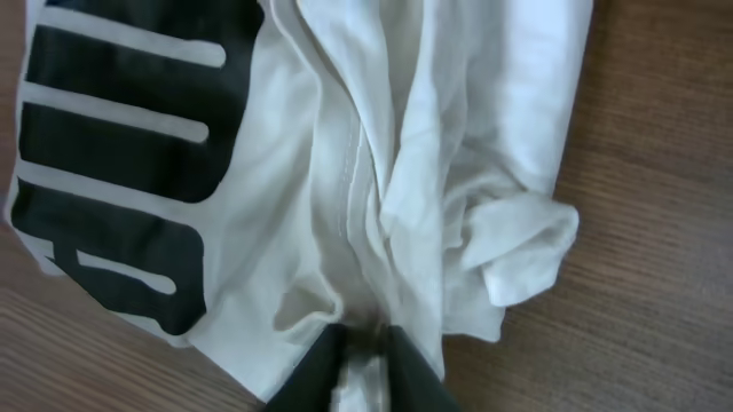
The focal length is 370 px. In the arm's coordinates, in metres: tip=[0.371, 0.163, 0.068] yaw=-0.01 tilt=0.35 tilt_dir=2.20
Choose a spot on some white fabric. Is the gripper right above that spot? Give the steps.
White fabric: pixel (380, 218)
Where the gripper would land: (383, 292)
Error right in the image ≈ -0.002 m
Error up in the image ≈ 0.025 m
Image right, in the arm's axes = (cos(yaw), sin(yaw)) = (cos(-0.01), sin(-0.01)) = (1.000, -0.010)
Image up, in the arm's axes = (-sin(yaw), cos(yaw)) = (0.010, 1.000)
Move = error right * image right + error up * image up = -0.002 * (1.000, -0.010) + 0.025 * (0.010, 1.000) = (-0.002, 0.025) m
Target = tip + move = (0.371, 0.163) + (-0.002, 0.025) = (0.369, 0.188) m
Distance to move = sqrt((-0.002)^2 + 0.025^2) = 0.025 m
Lined up (within 0.02 m)? 0.025 >= 0.02, so no
